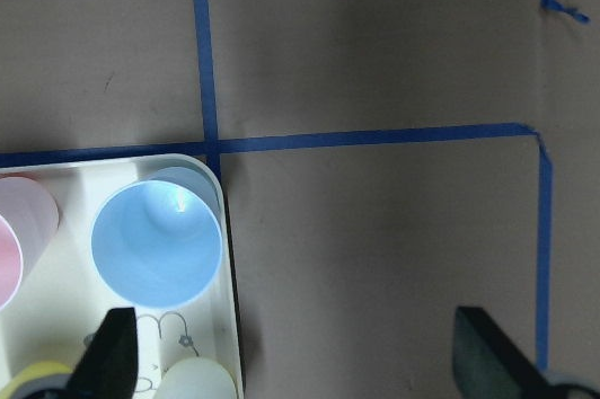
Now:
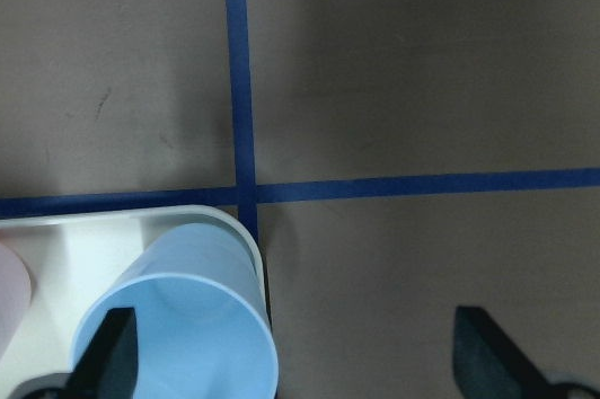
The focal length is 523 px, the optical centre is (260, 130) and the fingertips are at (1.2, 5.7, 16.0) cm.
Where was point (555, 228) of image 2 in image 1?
[438, 171]
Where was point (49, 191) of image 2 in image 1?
[71, 145]
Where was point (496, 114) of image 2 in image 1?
[391, 87]
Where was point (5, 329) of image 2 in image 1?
[43, 239]
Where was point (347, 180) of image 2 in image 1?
[284, 136]
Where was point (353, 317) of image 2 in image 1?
[292, 237]
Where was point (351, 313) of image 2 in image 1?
[290, 234]
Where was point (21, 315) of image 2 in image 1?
[53, 233]
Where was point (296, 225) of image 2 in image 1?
[248, 169]
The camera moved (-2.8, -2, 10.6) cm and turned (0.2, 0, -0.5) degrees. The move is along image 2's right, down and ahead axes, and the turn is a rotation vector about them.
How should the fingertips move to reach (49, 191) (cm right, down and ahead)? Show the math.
Match in image 1: (71, 145)
Lens distortion: small
Corrected for the turn = (71, 145) rotated by (-0.2, 0, 0.5) degrees = (71, 145)
Disparity in y = 145 − 191 = -46 px
Pixels from centre = 145 − 130 = 15 px
Depth = (focal length × move down − pixels from centre × move ahead) ÷ disparity = (523 × (-2) − 15 × 10.6) ÷ (-46) = (-1046 − 159) ÷ (-46) = -1205 ÷ (-46) = 26.2 cm
Right of the camera = (x − centre x) × depth ÷ focal length = (49 − 260) × 26.2 ÷ 523 = -10.6 cm
Down from the camera = (y − centre y) × depth ÷ focal length = (191 − 130) × 26.2 ÷ 523 = 3.1 cm
Offset = (right, down, depth) − fingertips = (-10.6, 3.1, 26.2) − (1.2, 5.7, 16.0) = (-11.8, -2.6, 10.2) cm
Between the fingers? no
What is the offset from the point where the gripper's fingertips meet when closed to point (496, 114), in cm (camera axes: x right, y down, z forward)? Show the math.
Match in image 1: (391, 87)
Lens distortion: small
Corrected for the turn = (391, 87) rotated by (-0.2, 0, 0.5) degrees = (391, 90)
Disparity in x = 391 − 496 = -105 px
Pixels from centre = 391 − 260 = 131 px
Depth = (focal length × move right − pixels from centre × move ahead) ÷ disparity = (523 × (-2.8) − 131 × 10.6) ÷ (-105) = (-1464.4 − 1388.6) ÷ (-105) = -2853 ÷ (-105) = 27.2 cm
Right of the camera = (x − centre x) × depth ÷ focal length = (496 − 260) × 27.2 ÷ 523 = 12.3 cm
Down from the camera = (y − centre y) × depth ÷ focal length = (114 − 130) × 27.2 ÷ 523 = -0.8 cm
Offset = (right, down, depth) − fingertips = (12.3, -0.8, 27.2) − (1.2, 5.7, 16.0) = (11.1, -6.5, 11.2) cm
Between the fingers? no
